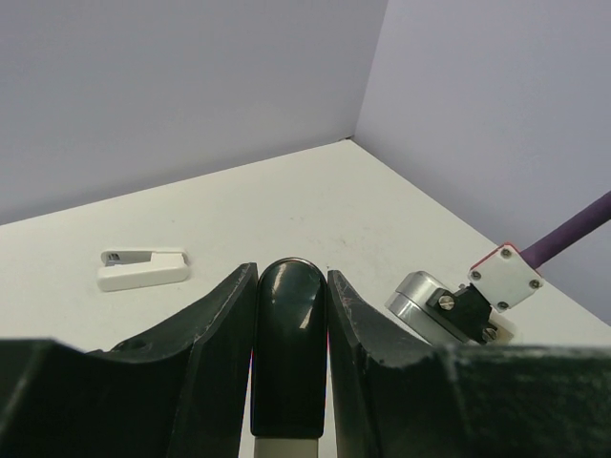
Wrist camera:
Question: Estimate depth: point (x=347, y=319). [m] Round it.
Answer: roughly 0.09 metres

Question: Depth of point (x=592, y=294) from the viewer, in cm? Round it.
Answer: roughly 57 centimetres

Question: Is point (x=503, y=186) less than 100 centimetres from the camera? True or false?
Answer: true

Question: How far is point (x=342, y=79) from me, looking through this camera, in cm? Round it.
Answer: roughly 73 centimetres

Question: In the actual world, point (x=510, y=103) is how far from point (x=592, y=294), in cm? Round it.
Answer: roughly 32 centimetres

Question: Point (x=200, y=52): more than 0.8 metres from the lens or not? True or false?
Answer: false

